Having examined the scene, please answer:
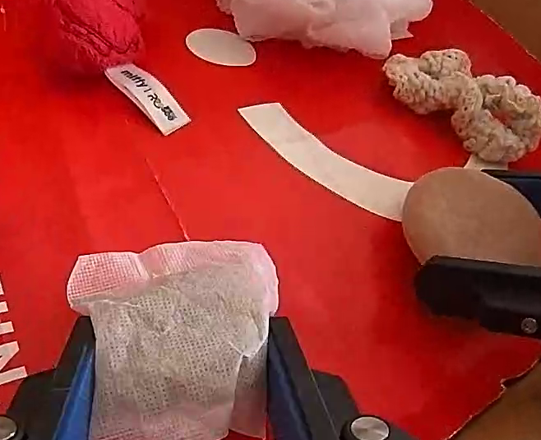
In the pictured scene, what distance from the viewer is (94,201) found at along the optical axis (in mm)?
148

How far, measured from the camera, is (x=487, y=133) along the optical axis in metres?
0.203

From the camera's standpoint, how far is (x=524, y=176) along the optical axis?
0.172 m

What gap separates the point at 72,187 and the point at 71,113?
0.115 feet

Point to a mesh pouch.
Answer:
(177, 337)

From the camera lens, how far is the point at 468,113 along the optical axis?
20.2cm

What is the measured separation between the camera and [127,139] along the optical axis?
0.165 m

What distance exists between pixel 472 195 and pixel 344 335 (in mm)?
68

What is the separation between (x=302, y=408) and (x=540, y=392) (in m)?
0.086

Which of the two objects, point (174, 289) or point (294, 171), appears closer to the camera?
point (174, 289)

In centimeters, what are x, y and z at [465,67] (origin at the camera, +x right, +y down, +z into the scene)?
(9.5, -7.0, 22.1)

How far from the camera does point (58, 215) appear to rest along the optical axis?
14.2 centimetres

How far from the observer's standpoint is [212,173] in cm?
16.5

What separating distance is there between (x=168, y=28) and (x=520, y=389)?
19.8 centimetres

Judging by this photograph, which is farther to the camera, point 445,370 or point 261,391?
point 445,370

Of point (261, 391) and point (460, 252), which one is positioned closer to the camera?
point (261, 391)

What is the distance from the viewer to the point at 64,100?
17.1cm

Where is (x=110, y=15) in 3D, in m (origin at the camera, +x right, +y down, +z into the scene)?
(-0.056, -0.075, 0.168)
